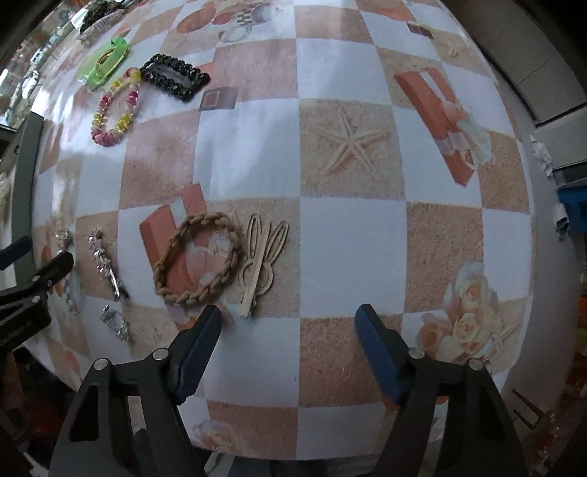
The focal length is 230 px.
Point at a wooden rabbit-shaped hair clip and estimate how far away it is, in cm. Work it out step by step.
Location: (263, 249)
Endpoints: (246, 316), (269, 224)
Size in pixels = √((269 − 246)² + (316 − 224)²) = 95 px
True size ≈ 5.3 cm
Depth = focal length × true size ÷ size in pixels = 230 × 5.3 ÷ 95 = 12.8 cm
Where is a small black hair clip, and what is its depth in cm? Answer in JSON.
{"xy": [172, 75], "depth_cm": 11.7}
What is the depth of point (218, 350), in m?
0.127
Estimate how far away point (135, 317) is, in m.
0.130
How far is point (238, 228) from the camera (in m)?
0.124
